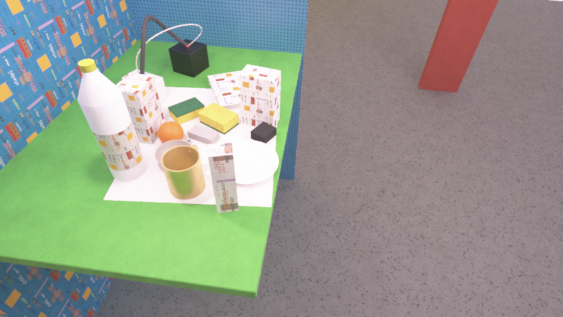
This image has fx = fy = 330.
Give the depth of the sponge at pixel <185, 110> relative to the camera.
103.0 cm
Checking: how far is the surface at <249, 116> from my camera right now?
101.8 cm
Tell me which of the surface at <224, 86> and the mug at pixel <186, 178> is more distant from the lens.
The surface at <224, 86>
